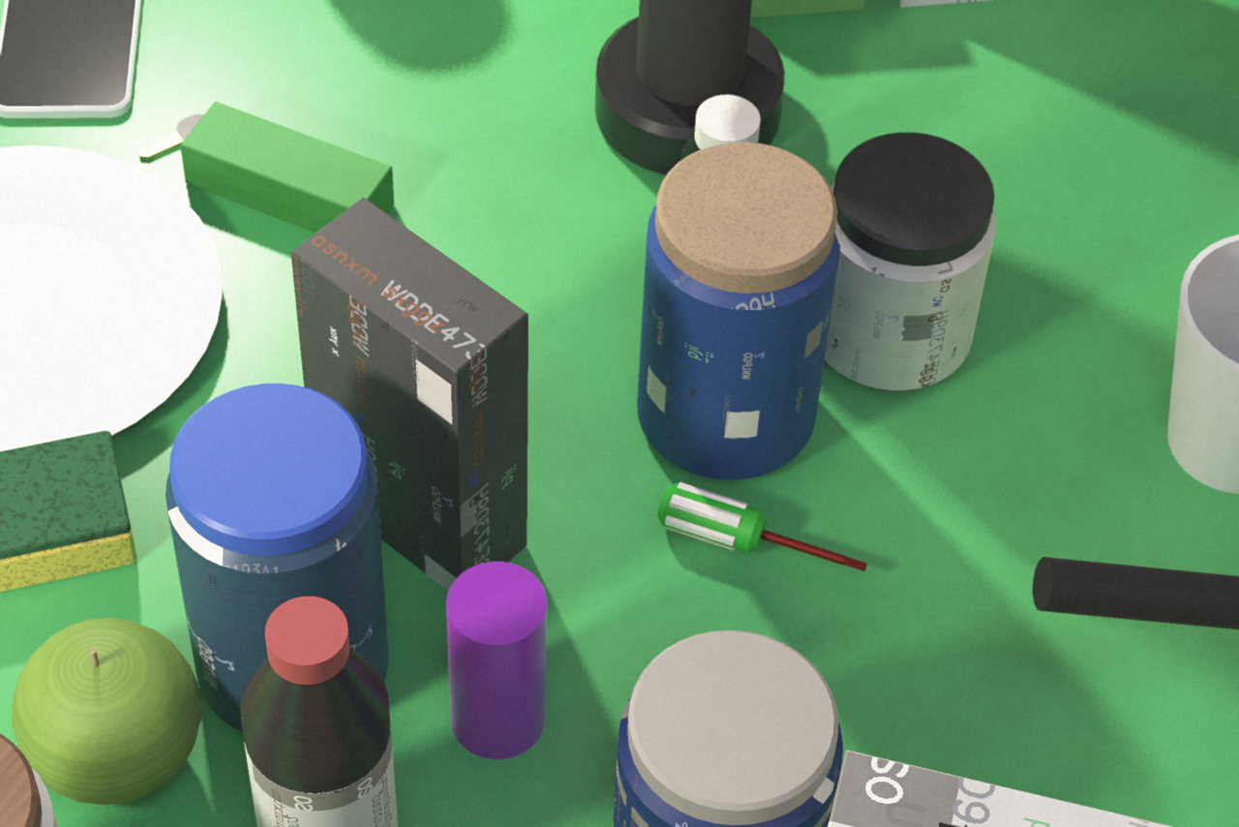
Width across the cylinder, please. Around 0.040 m
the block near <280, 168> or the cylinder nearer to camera The cylinder
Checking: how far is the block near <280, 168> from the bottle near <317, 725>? Around 0.400 m
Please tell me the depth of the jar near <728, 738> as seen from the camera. Around 1.034 m
